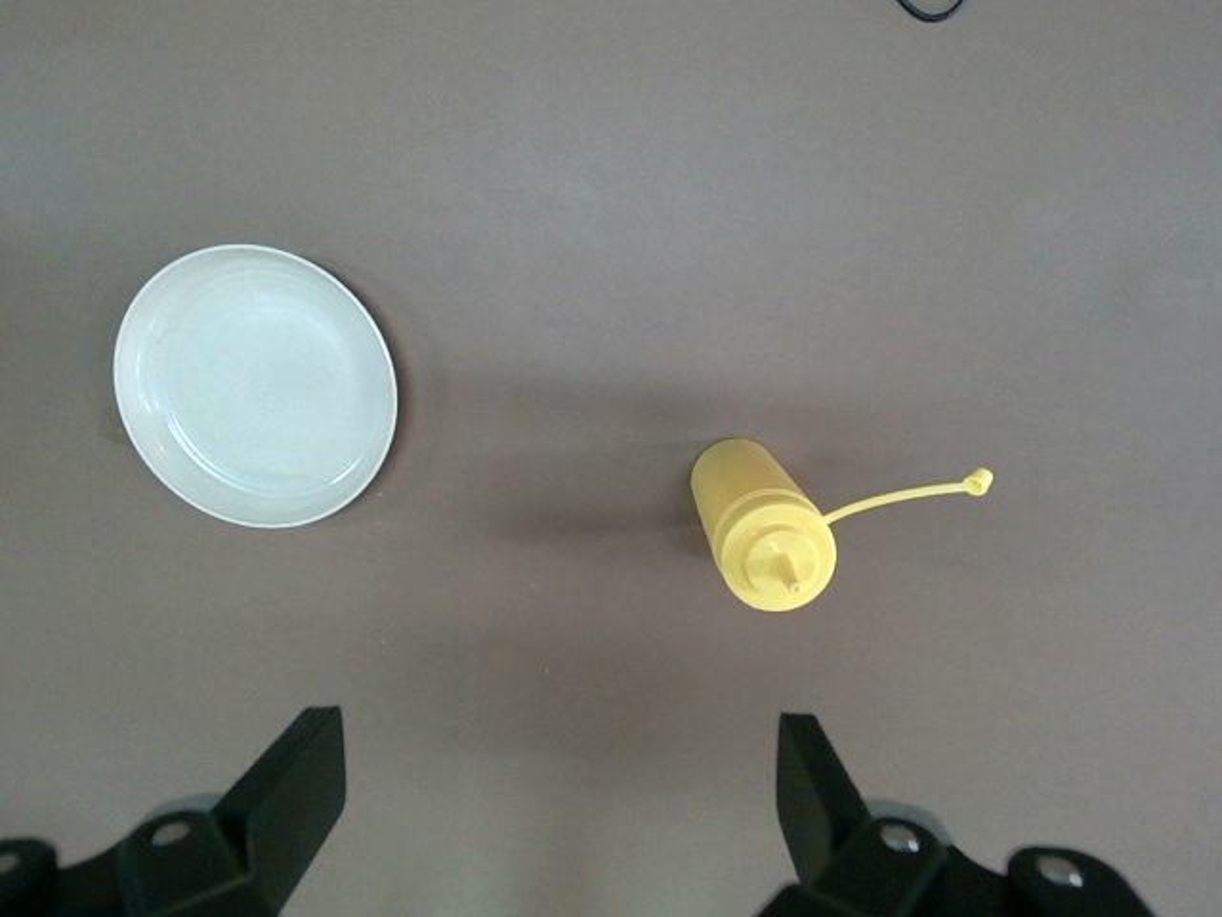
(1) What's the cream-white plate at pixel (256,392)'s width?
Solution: The real width of the cream-white plate at pixel (256,392) is roughly 19.8 cm.
